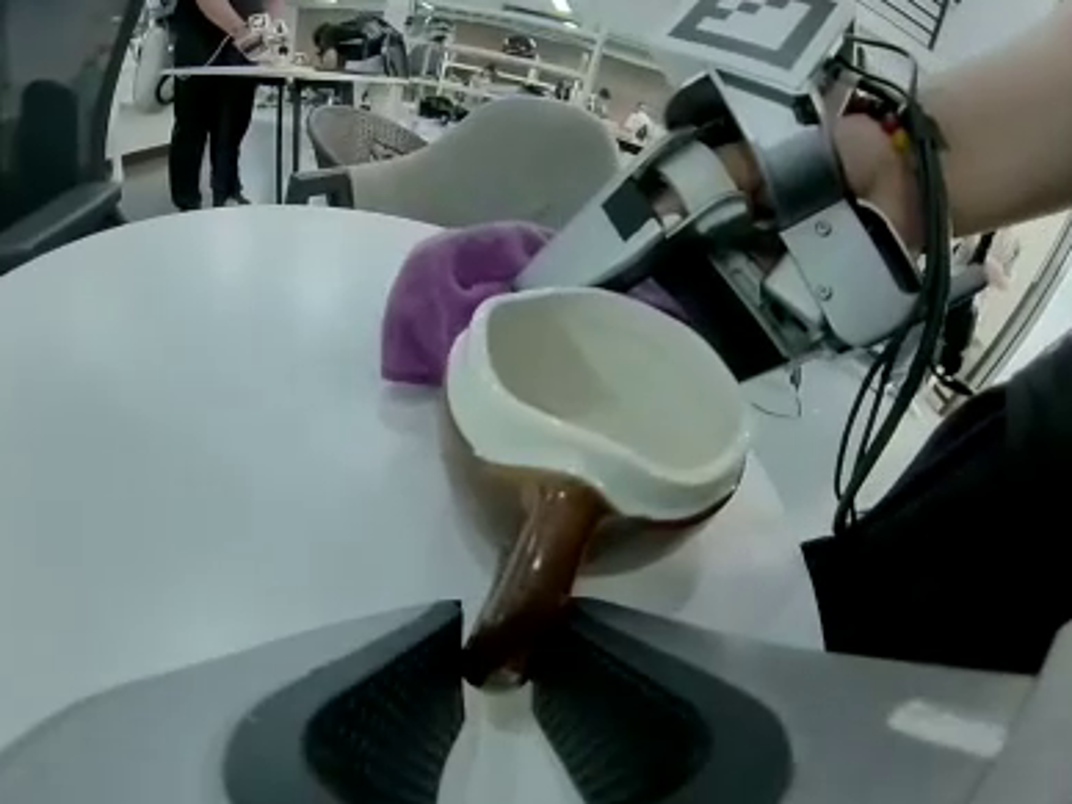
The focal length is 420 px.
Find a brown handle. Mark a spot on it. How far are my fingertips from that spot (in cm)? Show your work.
Where the fingertips would meet: at (512, 595), depth ≈ 11.0 cm
Brown handle: at (537, 578), depth ≈ 8.7 cm
Ahead = object depth − fingertip depth = 8.7 − 11.0 = -2.3 cm
Right of the fingertips ≈ 0.4 cm
Down from the fingertips ≈ -1.5 cm
Distance = √(ahead² + right² + down²) = √((-2.3)² + 0.4² + (-1.5)²) = 2.8 cm
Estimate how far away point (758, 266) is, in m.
0.136
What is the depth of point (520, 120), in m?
0.623
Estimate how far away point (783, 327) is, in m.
0.140
